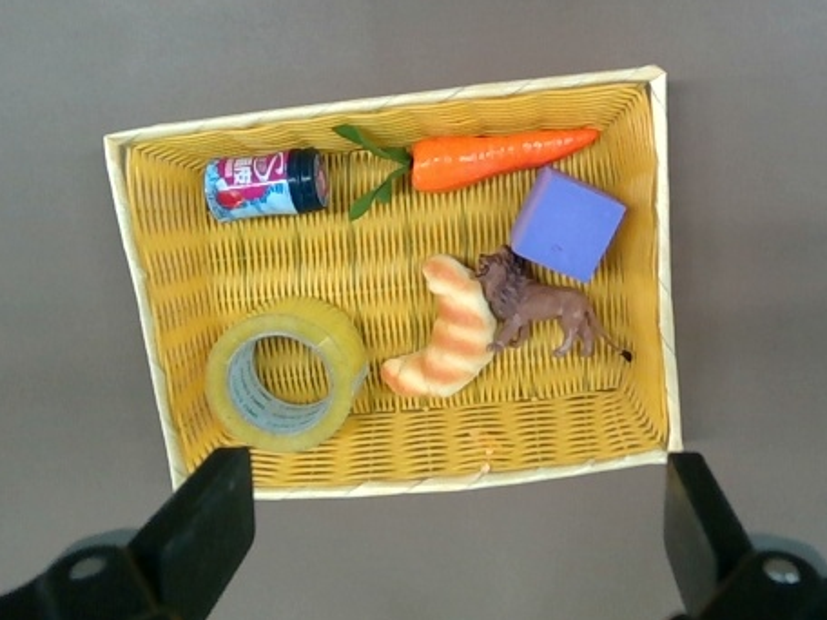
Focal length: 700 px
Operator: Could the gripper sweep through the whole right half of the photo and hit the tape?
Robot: No.
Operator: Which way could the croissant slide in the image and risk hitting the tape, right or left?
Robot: Left.
